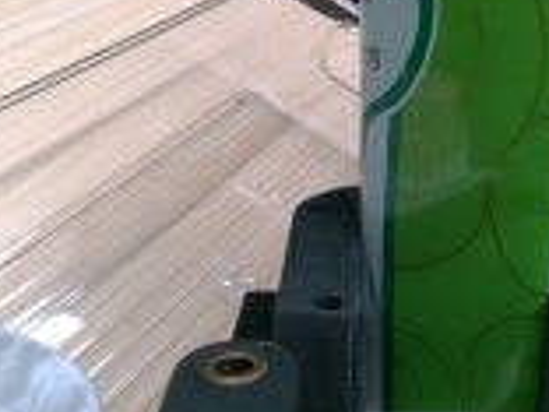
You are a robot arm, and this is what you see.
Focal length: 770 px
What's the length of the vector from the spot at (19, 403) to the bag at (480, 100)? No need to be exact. Straight line: 0.13 m.
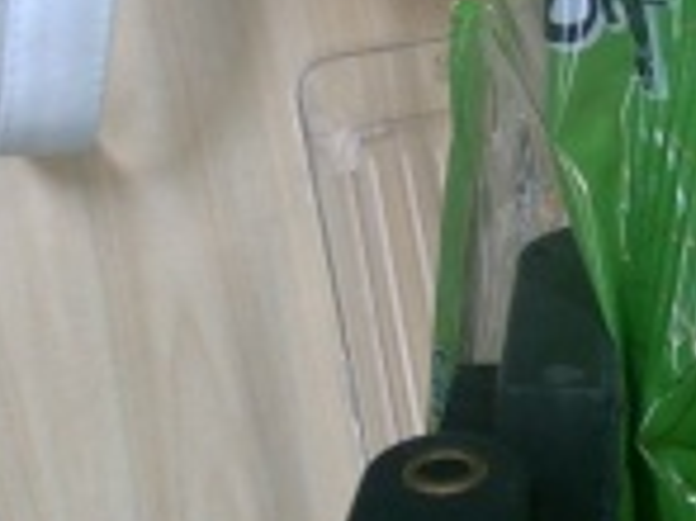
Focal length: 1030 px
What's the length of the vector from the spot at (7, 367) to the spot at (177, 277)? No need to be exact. Straight line: 0.05 m.
